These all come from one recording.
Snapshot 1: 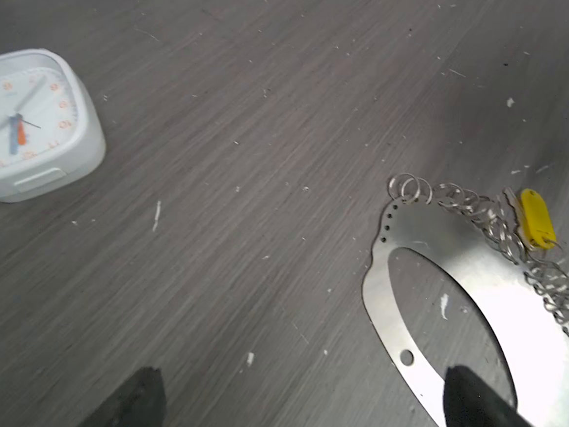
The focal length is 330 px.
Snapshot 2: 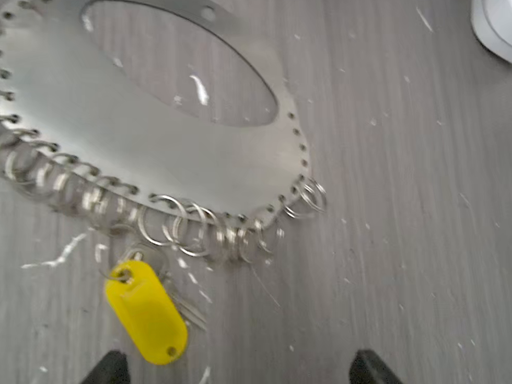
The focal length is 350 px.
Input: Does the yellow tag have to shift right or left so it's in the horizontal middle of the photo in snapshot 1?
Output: left
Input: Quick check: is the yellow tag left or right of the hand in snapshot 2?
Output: left
